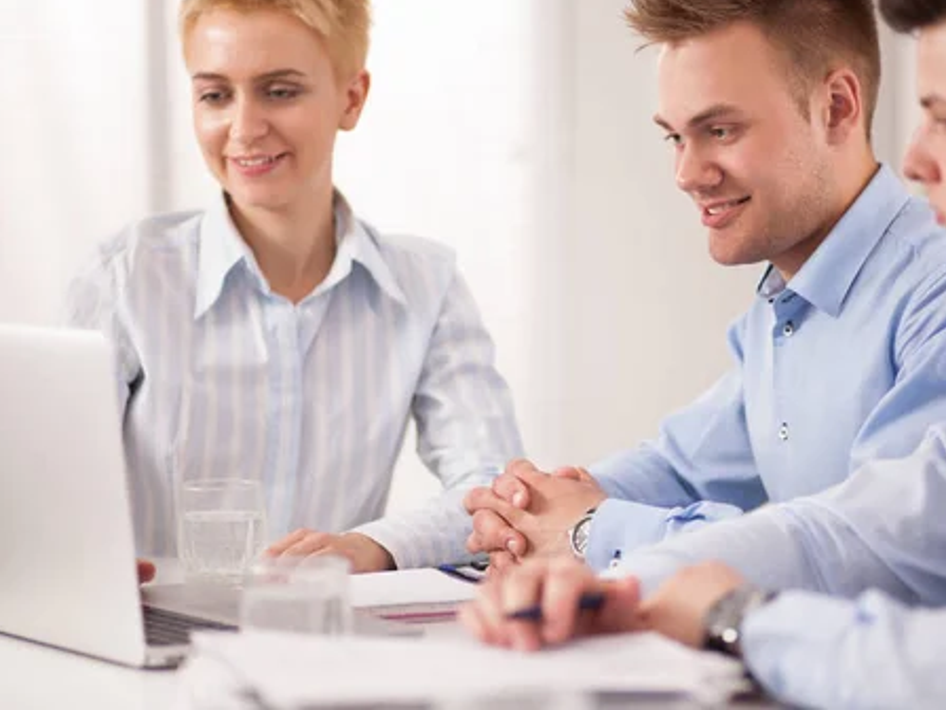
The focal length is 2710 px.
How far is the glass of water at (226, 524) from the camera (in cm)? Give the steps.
Edges: (220, 477), (220, 583)
Physical span across the view ≈ 7.1 cm
Span in the image = 583 - 477 = 106 px
Distance = focal length · physical span / span in the image = 2710 · 7.1 / 106 = 181.5 cm
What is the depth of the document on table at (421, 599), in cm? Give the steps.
Edges: (350, 601), (477, 590)
Physical span across the view ≈ 8.1 cm
Span in the image = √((477 - 350)² + (601 - 590)²) = 127 px
Distance = focal length · physical span / span in the image = 2710 · 8.1 / 127 = 172.8 cm
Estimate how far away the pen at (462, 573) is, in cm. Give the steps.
Edges: (436, 567), (483, 578)
Physical span across the view ≈ 3.4 cm
Span in the image = √((483 - 436)² + (578 - 567)²) = 48 px
Distance = focal length · physical span / span in the image = 2710 · 3.4 / 48 = 192.0 cm
